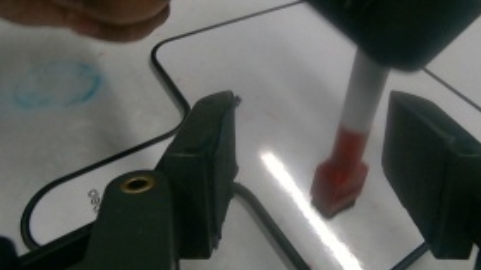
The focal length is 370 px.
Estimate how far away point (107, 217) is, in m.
0.063
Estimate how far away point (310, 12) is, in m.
0.305
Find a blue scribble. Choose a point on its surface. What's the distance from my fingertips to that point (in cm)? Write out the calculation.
Where the fingertips would meet: pixel (310, 138), depth ≈ 11.2 cm
Blue scribble: pixel (60, 83), depth ≈ 22.9 cm
Forward = object depth − fingertip depth = 22.9 − 11.2 = 11.7 cm
Right of the fingertips ≈ -14.5 cm
Down from the fingertips ≈ -2.5 cm
Straight-line distance = √(forward² + right² + down²) = √(11.7² + (-14.5)² + (-2.5)²) = 18.8 cm
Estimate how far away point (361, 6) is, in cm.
7.4
